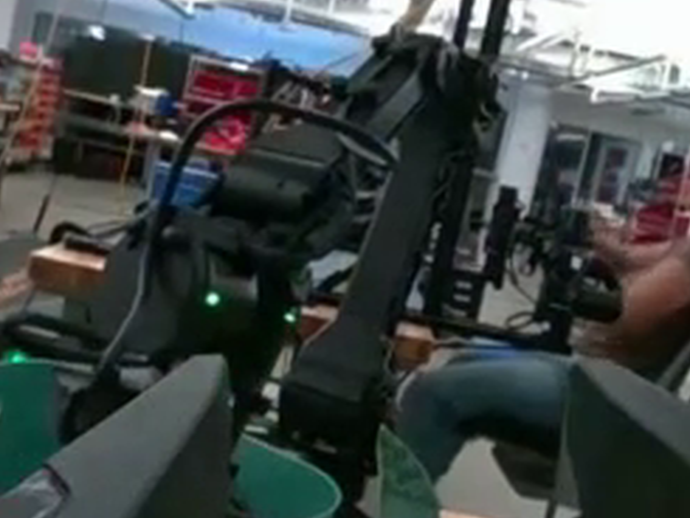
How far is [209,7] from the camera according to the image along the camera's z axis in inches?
213.32

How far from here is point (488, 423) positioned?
65.6cm

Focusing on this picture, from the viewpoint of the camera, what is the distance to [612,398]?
0.301 feet

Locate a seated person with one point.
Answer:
[671, 282]

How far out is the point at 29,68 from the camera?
5468 millimetres

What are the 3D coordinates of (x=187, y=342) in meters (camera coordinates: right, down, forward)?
(-0.081, 0.042, 0.469)

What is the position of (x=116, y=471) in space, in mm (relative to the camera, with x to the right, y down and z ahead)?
(-19, 17, 75)

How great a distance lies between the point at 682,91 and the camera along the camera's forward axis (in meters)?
5.104

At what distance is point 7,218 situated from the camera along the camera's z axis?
18.263 ft

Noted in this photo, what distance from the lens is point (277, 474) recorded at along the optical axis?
0.570 metres

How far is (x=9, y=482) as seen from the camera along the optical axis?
602 mm
